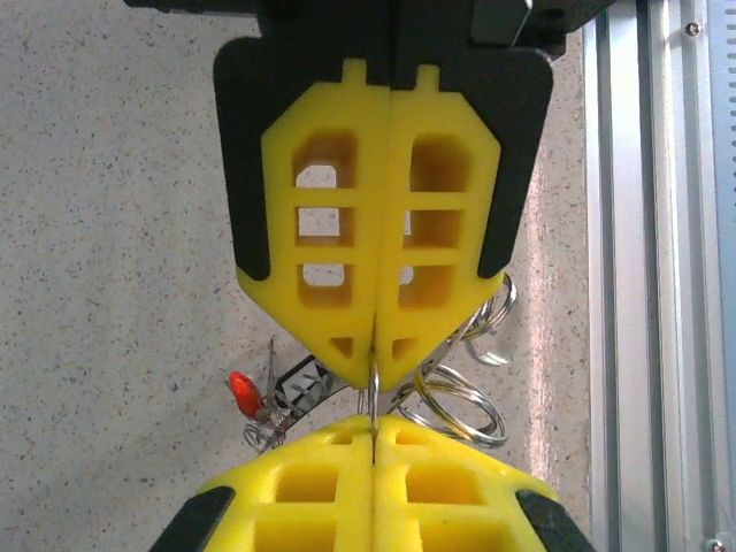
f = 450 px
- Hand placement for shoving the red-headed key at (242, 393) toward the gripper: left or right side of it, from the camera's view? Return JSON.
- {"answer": "left"}
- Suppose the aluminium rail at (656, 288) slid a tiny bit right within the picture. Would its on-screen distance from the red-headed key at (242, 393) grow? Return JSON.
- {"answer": "yes"}
